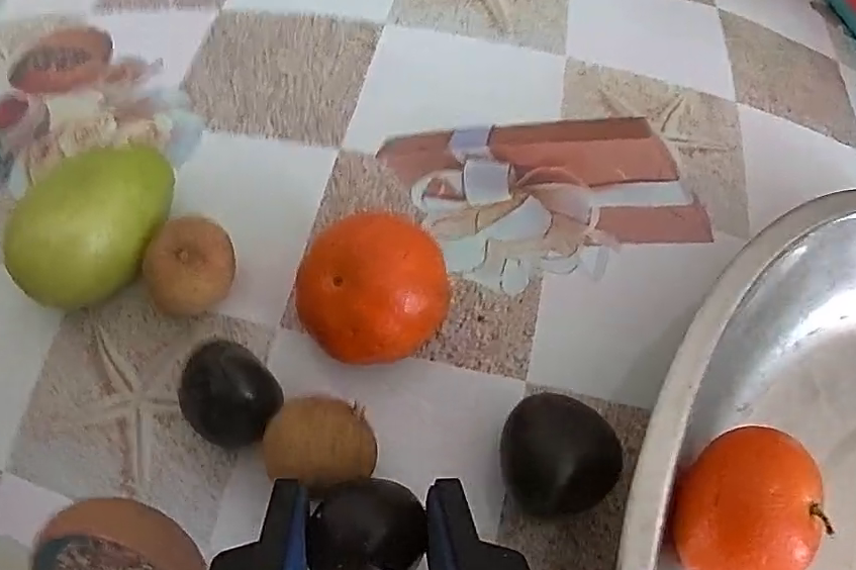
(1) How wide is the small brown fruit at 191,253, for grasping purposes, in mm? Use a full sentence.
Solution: Measured across, the small brown fruit at 191,253 comes to 24 millimeters.
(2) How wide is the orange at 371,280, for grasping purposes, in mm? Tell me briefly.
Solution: Measured across, the orange at 371,280 comes to 36 millimeters.
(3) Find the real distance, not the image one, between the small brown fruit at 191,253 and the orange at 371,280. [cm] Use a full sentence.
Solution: The segment joining the small brown fruit at 191,253 and the orange at 371,280 has a length of 4.9 centimeters.
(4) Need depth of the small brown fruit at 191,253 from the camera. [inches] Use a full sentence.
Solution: The depth of the small brown fruit at 191,253 is 6.0 inches.
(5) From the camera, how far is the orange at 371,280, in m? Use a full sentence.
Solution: The z-distance from the camera to the orange at 371,280 is 0.136 meters.
